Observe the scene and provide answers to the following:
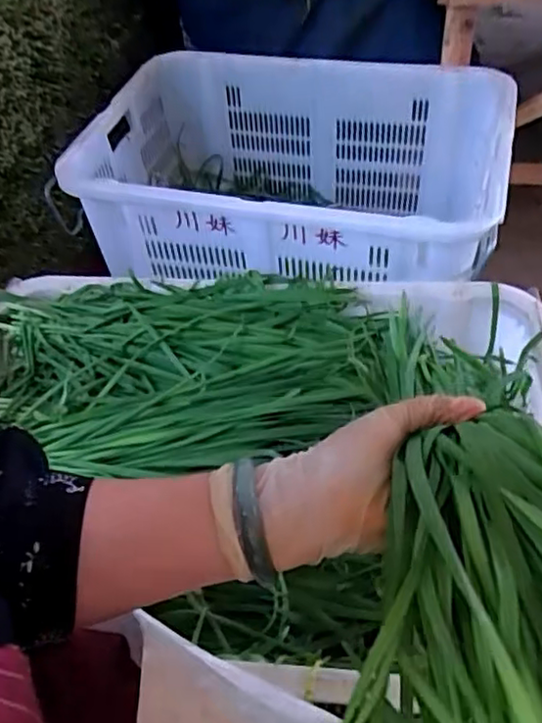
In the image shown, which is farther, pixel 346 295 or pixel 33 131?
pixel 33 131

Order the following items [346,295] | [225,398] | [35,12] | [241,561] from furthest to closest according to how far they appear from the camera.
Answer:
[35,12]
[346,295]
[225,398]
[241,561]

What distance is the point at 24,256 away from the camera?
114.6 cm

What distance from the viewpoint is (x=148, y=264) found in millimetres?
1095

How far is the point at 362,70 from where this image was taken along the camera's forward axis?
1.21 metres

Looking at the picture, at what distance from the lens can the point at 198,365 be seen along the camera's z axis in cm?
74.0

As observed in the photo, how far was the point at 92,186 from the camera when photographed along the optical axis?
0.98 metres

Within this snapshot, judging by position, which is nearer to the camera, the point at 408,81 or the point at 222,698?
the point at 222,698

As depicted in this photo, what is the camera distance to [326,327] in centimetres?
77.7

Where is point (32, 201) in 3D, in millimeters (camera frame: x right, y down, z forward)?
(-425, -285, 1157)

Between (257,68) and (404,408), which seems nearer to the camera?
(404,408)

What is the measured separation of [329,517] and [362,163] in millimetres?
1130

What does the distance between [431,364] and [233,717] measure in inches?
9.23

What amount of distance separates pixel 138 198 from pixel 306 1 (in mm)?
480

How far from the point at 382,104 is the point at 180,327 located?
0.72 meters

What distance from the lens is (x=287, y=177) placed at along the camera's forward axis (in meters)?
1.40

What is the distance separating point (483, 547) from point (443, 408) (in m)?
0.10

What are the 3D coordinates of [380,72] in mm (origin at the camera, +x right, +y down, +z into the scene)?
(198, -525, 1185)

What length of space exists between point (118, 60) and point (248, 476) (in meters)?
1.21

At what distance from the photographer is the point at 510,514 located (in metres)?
0.28

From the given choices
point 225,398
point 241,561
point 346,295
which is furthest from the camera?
point 346,295

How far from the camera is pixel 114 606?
1.090 feet

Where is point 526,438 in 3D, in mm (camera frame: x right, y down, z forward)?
(119, 36, 300)
